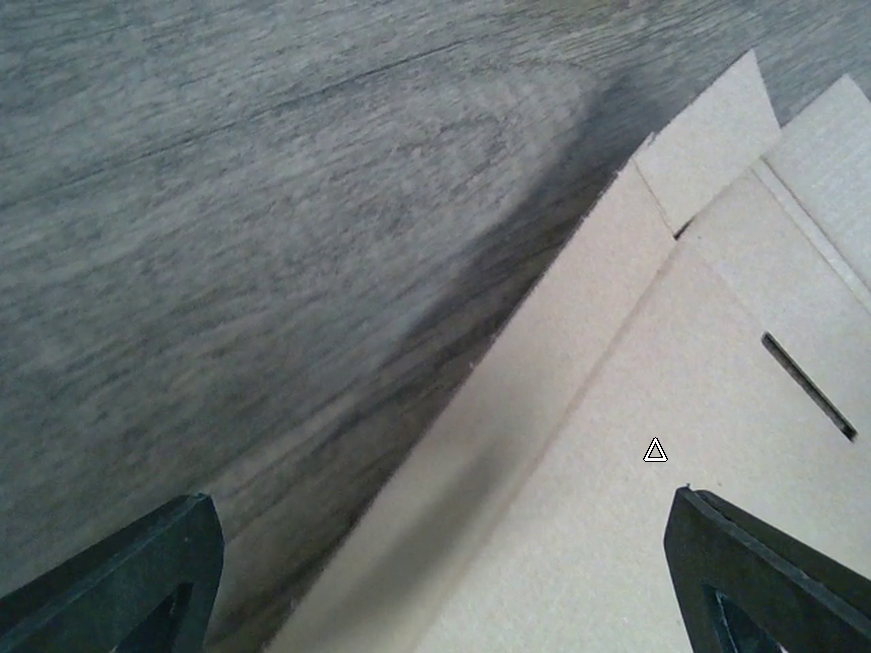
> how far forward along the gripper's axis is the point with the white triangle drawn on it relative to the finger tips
5 centimeters from the fingertips.
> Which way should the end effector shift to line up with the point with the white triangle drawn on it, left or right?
Right for the point with the white triangle drawn on it.
